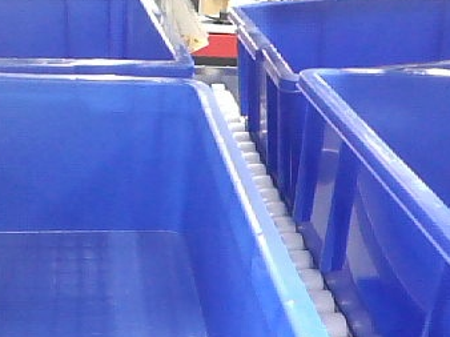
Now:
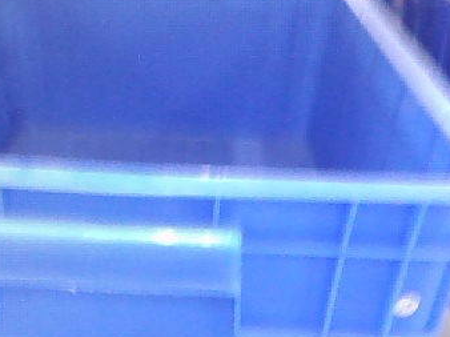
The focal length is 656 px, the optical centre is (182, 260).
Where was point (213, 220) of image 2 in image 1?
out of view
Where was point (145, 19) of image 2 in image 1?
[7, 125]
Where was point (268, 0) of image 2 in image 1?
[130, 104]
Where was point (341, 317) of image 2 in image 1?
out of view
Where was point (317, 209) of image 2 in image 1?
out of view
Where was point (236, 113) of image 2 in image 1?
[109, 209]
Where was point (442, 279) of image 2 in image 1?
out of view
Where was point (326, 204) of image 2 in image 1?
out of view
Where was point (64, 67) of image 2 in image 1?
out of view
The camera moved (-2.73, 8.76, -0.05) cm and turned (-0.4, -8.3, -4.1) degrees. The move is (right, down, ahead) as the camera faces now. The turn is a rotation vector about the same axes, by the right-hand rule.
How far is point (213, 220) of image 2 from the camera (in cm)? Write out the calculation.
In image 1: out of view, so can't triangulate
Estimated depth ≈ 25.2 cm
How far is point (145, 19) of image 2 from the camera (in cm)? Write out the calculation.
In image 1: (7, 125)
Lens distortion: small
With the camera's turn undone = (7, 125) rotated by (0.4, 8.3, 4.1) degrees = (115, 115)
Disparity in y = 115 - 19 = 96 px
Pixels from centre = 115 - 260 = -145 px
Depth = (focal length * move down - pixels from centre * move ahead) / disparity = (656 * 8.76 - (-145) * (-0.05)) / 96 = (5746.56 - 7.25) / 96 = 5739.31 / 96 = 59.8 cm
